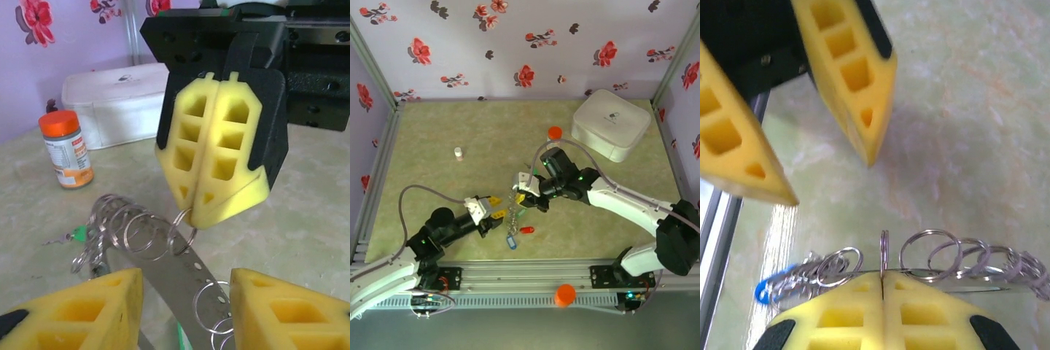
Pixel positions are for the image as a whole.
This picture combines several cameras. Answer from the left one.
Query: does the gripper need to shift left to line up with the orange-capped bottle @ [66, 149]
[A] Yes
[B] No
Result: [A]
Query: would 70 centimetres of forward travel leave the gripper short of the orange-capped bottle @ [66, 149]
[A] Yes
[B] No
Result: [B]
